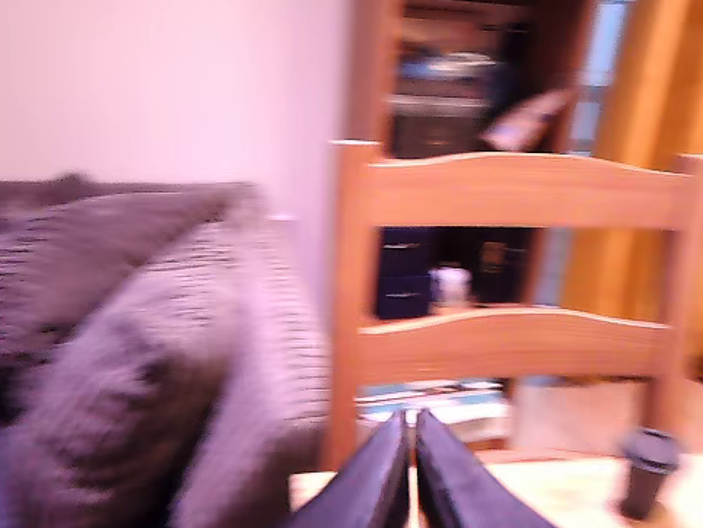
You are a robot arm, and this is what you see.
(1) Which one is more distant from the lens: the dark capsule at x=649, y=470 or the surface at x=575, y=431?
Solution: The surface at x=575, y=431
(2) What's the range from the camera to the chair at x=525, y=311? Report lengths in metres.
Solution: Approximately 0.555 meters
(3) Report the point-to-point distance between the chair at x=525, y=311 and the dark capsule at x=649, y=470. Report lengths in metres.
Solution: Approximately 0.230 meters
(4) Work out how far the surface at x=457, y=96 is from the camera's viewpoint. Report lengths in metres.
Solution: Approximately 1.165 meters
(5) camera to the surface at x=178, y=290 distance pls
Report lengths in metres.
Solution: Approximately 0.834 meters
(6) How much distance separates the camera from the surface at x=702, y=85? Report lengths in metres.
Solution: Approximately 1.464 meters
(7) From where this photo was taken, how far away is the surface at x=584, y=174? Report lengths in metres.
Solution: Approximately 0.537 meters
